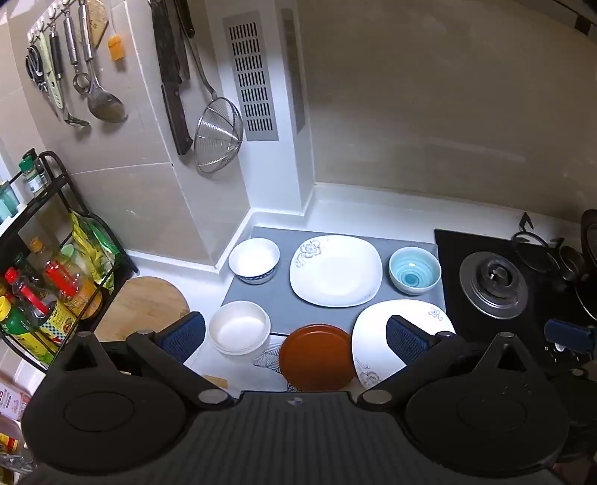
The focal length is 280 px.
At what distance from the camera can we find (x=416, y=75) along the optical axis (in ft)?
1.722

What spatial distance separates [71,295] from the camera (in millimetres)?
505

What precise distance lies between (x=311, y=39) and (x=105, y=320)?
0.867m

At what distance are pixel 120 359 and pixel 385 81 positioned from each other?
71.1 cm

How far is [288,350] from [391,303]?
8.99 inches

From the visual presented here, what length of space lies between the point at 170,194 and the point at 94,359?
481 millimetres

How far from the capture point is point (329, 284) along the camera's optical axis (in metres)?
0.623

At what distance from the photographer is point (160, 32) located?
298 mm

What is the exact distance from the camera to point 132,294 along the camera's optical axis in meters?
0.644

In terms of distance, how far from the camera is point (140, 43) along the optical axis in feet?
0.931

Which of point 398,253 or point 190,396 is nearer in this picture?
point 190,396

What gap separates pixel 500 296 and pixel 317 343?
0.438 m

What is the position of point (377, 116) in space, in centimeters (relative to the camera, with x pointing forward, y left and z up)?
(63.4, -20.7, 33.8)

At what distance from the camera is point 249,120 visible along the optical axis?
0.580 metres

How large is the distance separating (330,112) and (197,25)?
0.398m

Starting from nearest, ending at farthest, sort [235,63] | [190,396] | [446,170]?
[190,396]
[235,63]
[446,170]

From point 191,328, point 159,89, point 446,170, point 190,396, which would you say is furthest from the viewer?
point 446,170

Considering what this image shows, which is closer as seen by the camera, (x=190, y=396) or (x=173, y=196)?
(x=190, y=396)

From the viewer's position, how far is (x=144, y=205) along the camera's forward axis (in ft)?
1.768

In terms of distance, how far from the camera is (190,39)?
368 mm

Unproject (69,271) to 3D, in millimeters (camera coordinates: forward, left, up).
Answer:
(516, 547, -51)

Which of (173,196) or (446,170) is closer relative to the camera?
(173,196)

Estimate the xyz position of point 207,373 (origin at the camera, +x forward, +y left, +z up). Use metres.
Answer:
(0.488, 0.171, -0.239)
